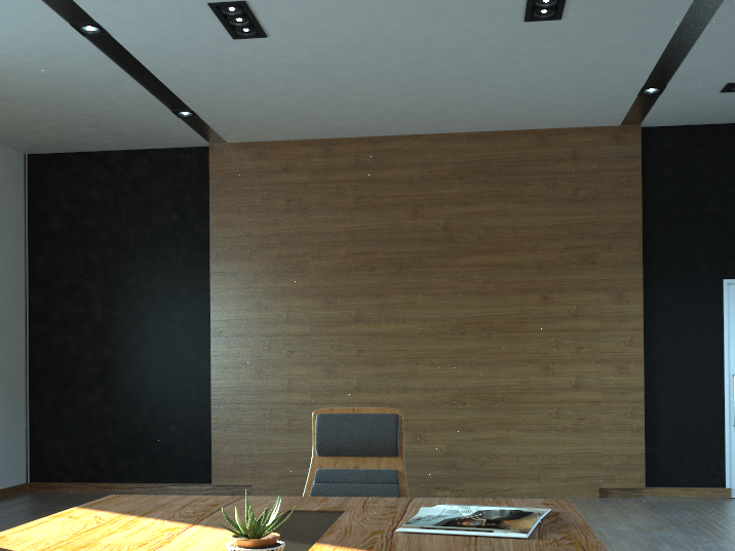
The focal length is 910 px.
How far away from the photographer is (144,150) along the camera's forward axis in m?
9.98

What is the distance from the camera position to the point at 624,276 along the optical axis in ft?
30.0

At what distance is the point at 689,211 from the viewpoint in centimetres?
923

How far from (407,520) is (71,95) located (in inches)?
250

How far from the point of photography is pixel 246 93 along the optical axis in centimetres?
810

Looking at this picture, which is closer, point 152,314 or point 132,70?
point 132,70

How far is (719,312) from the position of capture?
358 inches

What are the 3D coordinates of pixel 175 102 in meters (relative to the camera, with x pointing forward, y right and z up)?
(8.32, -1.73, 1.55)

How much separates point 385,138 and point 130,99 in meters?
2.66

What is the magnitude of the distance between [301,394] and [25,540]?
6861 millimetres

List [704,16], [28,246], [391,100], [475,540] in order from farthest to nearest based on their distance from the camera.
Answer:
[28,246], [391,100], [704,16], [475,540]

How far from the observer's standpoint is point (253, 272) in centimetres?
959

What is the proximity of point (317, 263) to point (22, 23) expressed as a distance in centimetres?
394

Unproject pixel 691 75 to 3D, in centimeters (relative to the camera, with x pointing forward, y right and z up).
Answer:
(779, 268, 165)

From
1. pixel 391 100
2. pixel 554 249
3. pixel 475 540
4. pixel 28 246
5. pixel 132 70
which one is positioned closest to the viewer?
pixel 475 540

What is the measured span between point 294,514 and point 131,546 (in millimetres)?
703

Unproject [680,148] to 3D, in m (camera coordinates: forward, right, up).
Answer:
(9.30, 3.12, 1.26)

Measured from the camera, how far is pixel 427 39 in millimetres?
6884

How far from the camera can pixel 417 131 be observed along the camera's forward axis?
943 centimetres

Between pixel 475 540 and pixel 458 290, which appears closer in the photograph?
pixel 475 540

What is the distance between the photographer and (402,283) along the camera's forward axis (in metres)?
9.39

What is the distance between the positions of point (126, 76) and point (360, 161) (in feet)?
9.12

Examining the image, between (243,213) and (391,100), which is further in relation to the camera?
(243,213)
